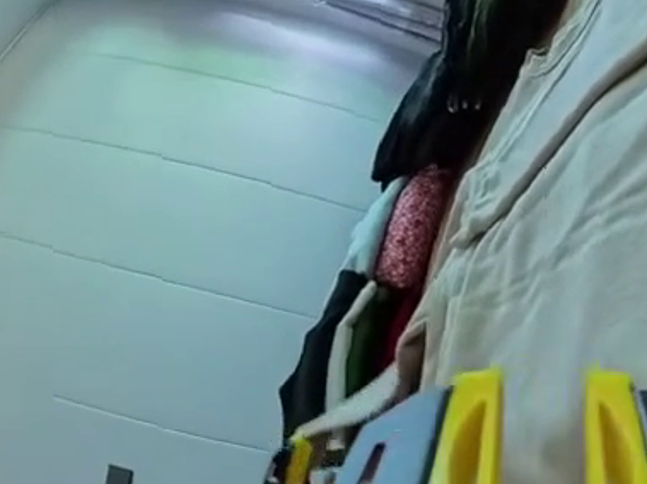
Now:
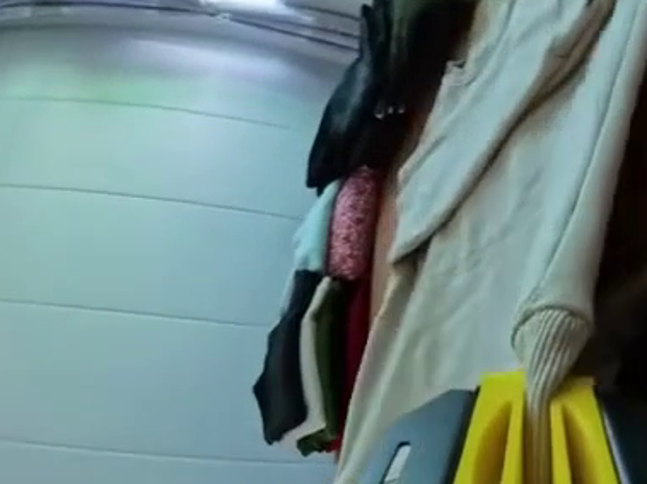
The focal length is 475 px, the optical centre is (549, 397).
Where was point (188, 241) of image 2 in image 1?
[254, 220]
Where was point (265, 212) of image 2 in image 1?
[340, 202]
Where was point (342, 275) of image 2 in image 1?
[390, 281]
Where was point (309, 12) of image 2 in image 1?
[407, 4]
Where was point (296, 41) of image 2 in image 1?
[391, 32]
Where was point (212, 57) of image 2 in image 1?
[304, 38]
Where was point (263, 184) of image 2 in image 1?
[342, 174]
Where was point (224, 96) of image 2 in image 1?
[312, 79]
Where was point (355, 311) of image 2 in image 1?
[398, 323]
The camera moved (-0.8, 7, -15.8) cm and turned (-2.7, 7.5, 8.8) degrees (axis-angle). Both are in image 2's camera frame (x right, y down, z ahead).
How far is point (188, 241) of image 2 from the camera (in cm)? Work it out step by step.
Same point in image 1: (254, 220)
Lens distortion: too large to triangulate
Depth by eye ≈ 175.0 cm
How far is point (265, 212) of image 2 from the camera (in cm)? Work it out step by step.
Same point in image 1: (340, 202)
Lens distortion: too large to triangulate
Depth by eye ≈ 198.7 cm
